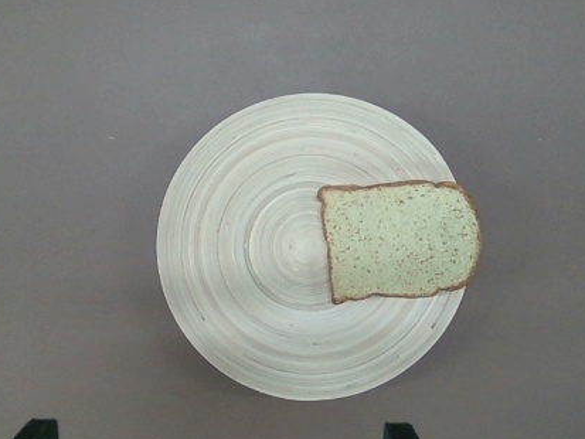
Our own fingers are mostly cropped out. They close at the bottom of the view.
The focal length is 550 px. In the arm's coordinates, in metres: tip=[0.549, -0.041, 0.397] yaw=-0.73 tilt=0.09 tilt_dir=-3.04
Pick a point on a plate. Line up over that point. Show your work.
Plate: at (242, 258)
Going straight down, the gripper lands at: (271, 228)
Offset right in the picture ≈ -0.029 m
Offset up in the picture ≈ -0.030 m
Picture right, in the arm's axes = (cos(yaw), sin(yaw)) = (cos(-0.73), sin(-0.73)) = (0.745, -0.667)
Picture up, in the arm's axes = (-sin(yaw), cos(yaw)) = (0.667, 0.745)
Move = offset right × picture right + offset up × picture up = -0.029 × (0.745, -0.667) + (-0.030) × (0.667, 0.745) = (-0.042, -0.003) m
Target = tip + move = (0.549, -0.041) + (-0.042, -0.003) = (0.507, -0.044) m
Distance to move = √((-0.042)² + (-0.003)²) = 0.042 m
Lined up already (within 0.02 m)? 0.042 ≥ 0.02, so no
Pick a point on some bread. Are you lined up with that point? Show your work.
Bread: at (402, 240)
Going straight down, the gripper lands at: (271, 228)
Offset right in the picture ≈ 0.124 m
Offset up in the picture ≈ -0.008 m
Picture right, in the arm's axes = (cos(yaw), sin(yaw)) = (cos(-0.73), sin(-0.73)) = (0.745, -0.667)
Picture up, in the arm's axes = (-sin(yaw), cos(yaw)) = (0.667, 0.745)
Move = offset right × picture right + offset up × picture up = 0.124 × (0.745, -0.667) + (-0.008) × (0.667, 0.745) = (0.087, -0.089) m
Target = tip + move = (0.549, -0.041) + (0.087, -0.089) = (0.636, -0.130) m
Distance to move = √(0.087² + (-0.089)²) = 0.124 m
Lined up (within 0.02 m)? 0.124 ≥ 0.02, so no
